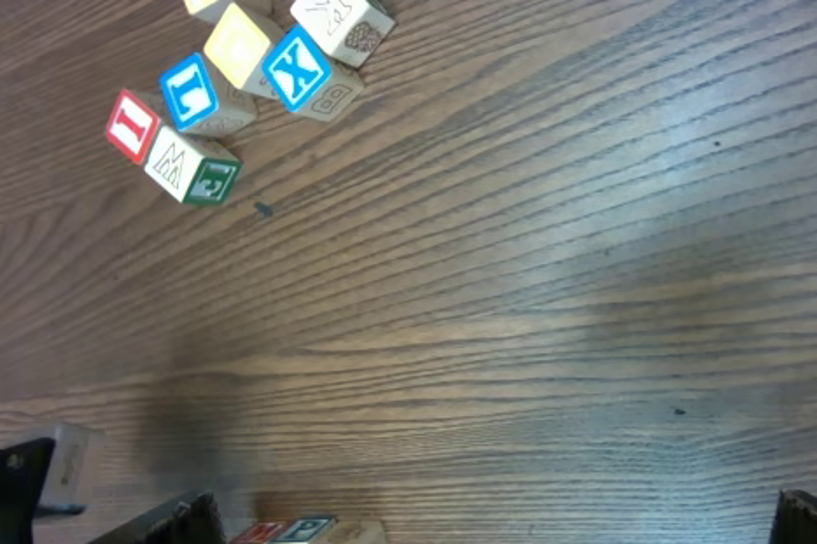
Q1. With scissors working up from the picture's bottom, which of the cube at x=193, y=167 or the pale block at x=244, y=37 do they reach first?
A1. the cube

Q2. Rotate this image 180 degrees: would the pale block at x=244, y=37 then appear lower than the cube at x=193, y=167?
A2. yes

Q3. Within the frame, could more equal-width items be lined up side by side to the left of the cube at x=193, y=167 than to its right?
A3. no

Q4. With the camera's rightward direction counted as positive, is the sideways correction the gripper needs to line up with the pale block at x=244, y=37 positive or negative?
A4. negative

